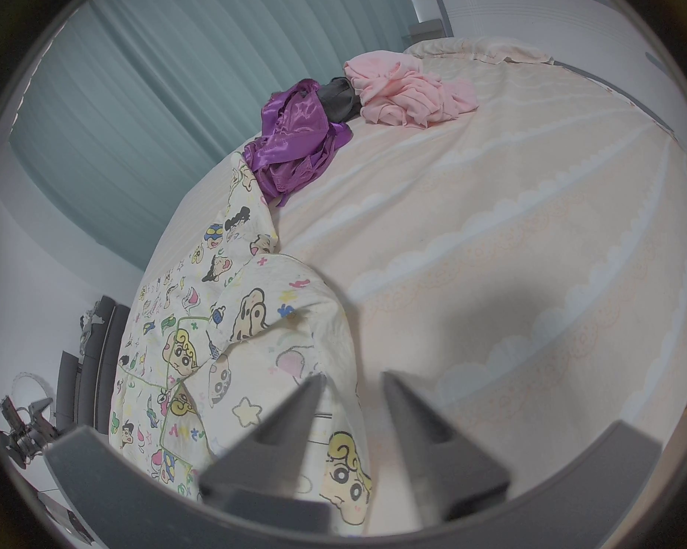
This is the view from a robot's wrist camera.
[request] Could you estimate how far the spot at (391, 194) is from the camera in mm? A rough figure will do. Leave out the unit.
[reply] 158
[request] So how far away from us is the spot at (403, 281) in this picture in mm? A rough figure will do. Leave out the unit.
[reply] 115
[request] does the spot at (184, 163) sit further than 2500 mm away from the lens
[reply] No
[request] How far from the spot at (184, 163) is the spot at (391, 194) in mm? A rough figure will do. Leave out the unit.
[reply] 1680
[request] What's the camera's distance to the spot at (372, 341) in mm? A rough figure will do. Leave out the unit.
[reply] 105
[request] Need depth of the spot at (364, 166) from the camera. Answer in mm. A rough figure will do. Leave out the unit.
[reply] 202
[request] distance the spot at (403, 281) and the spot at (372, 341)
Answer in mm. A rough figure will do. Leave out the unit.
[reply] 41
